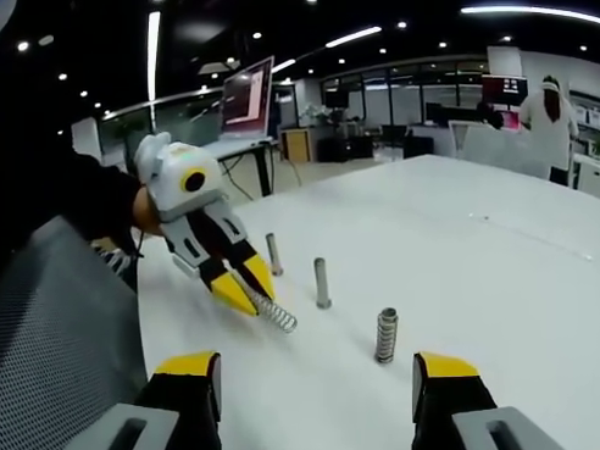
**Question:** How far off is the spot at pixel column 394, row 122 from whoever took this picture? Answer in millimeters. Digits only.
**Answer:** 4870

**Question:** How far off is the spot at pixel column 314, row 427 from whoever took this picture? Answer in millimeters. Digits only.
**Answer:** 146

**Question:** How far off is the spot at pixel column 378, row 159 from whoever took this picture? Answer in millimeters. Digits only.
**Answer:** 4865

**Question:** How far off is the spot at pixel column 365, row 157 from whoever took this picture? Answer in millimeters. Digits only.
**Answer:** 5036

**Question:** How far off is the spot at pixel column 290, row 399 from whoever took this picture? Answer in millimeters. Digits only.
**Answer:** 173

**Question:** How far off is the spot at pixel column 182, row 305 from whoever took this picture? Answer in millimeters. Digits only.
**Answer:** 305

